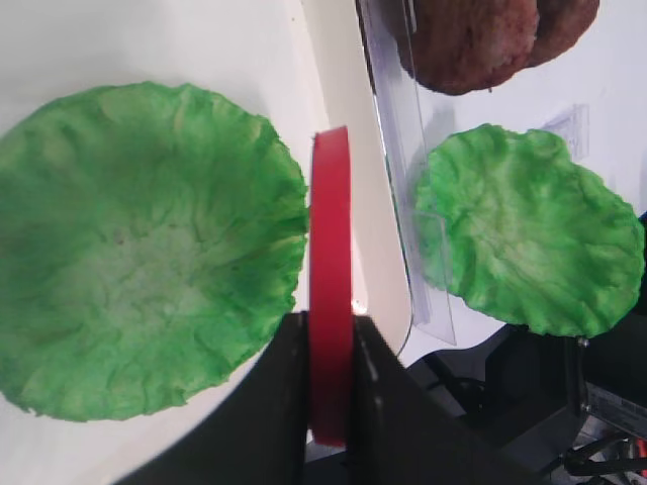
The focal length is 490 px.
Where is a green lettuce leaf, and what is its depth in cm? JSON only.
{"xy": [154, 212], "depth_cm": 17.1}
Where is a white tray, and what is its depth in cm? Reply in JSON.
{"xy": [273, 56], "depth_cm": 20.2}
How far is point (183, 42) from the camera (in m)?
0.181
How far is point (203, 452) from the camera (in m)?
0.065
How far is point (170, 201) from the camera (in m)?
0.173
